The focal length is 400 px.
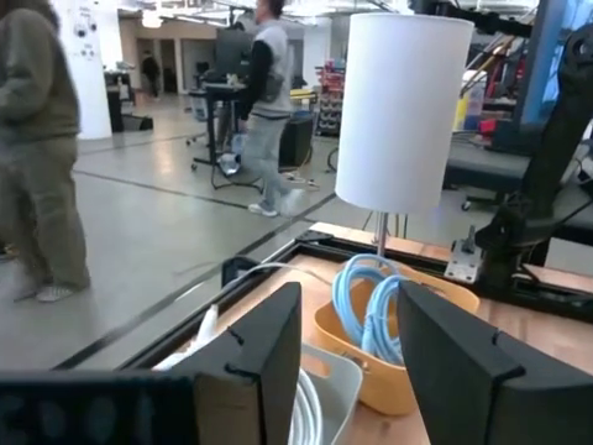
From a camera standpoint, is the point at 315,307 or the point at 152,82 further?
the point at 152,82

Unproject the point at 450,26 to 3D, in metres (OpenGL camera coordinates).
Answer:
(0.183, 0.232, -0.467)

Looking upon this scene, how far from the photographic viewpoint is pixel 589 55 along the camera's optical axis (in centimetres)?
45.3

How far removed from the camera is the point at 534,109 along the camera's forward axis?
1002 mm

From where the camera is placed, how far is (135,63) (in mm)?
5732

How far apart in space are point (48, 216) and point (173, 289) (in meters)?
0.77

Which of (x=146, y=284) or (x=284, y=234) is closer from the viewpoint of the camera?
(x=146, y=284)

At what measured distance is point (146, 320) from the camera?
2.17m

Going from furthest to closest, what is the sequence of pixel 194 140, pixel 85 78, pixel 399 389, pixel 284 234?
pixel 194 140
pixel 85 78
pixel 284 234
pixel 399 389

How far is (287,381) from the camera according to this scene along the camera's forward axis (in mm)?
82

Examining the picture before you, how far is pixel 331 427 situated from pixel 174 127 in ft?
20.89

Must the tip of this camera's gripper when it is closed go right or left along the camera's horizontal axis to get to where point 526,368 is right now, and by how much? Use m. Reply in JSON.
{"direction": "right", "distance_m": 0.020}

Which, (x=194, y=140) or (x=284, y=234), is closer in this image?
(x=284, y=234)

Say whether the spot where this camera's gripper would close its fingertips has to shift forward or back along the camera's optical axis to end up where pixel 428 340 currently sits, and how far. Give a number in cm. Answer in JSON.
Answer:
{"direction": "back", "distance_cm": 2.7}

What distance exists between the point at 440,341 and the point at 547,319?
66.0 centimetres

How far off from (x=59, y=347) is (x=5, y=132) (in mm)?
1037

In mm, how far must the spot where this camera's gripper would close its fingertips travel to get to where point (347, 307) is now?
380

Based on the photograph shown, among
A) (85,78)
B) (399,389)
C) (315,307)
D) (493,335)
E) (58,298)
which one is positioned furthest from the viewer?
(85,78)

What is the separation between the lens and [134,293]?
7.920 feet

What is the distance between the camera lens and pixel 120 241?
3088mm

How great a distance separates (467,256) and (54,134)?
6.503 feet

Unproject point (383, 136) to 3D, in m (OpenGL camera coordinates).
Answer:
(0.115, 0.113, -0.522)

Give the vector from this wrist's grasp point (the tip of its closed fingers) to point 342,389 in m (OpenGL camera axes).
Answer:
(0.031, -0.146, -0.283)

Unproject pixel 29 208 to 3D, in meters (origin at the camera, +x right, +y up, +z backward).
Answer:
(-1.384, 0.073, -2.118)

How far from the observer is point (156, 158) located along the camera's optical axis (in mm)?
5290

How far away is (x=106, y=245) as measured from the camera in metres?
3.01

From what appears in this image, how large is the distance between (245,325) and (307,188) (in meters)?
4.27
